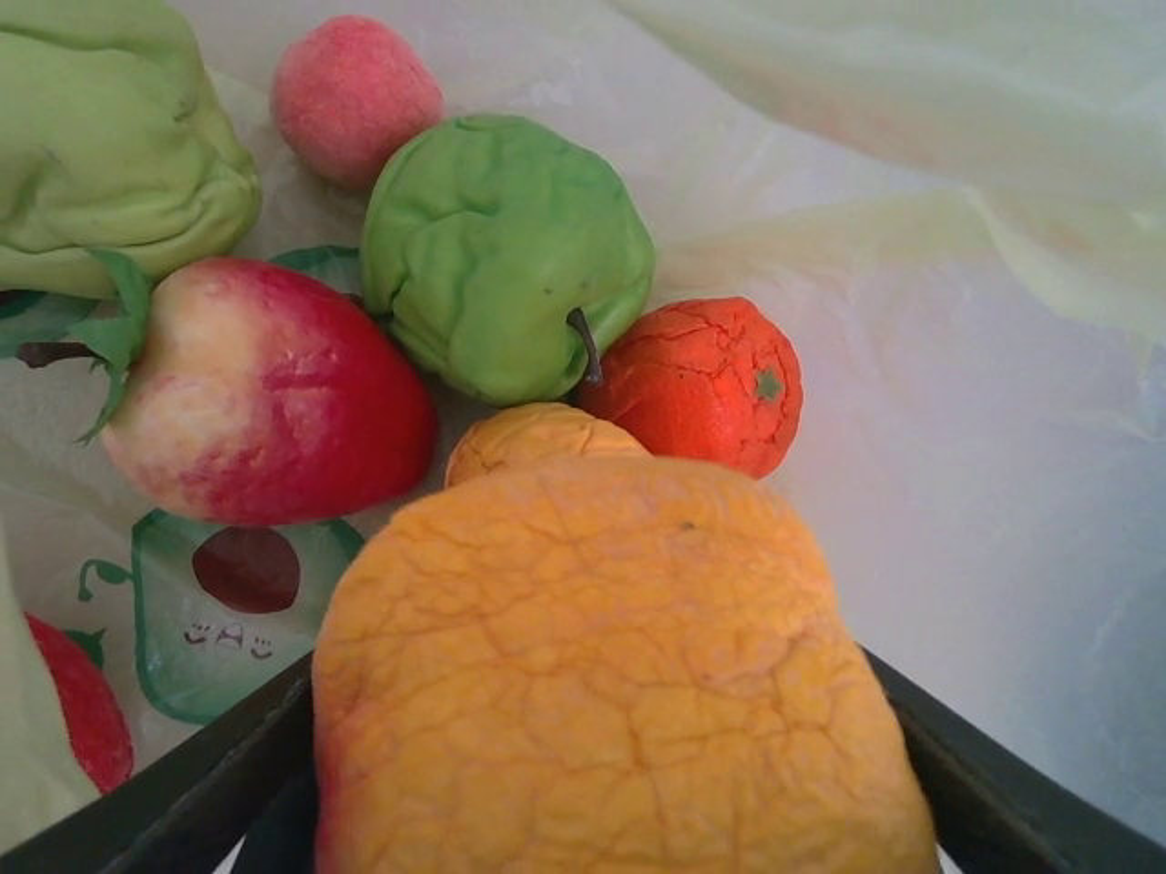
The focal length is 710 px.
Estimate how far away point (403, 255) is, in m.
0.164
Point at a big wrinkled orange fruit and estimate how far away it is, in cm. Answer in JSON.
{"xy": [611, 672], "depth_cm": 6.7}
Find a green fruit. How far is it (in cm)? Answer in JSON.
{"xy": [503, 254], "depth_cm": 15.5}
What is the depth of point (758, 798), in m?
0.062
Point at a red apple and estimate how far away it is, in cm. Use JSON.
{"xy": [254, 392], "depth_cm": 14.5}
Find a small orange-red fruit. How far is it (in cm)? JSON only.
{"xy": [695, 385], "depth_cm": 18.5}
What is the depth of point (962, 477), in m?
0.281
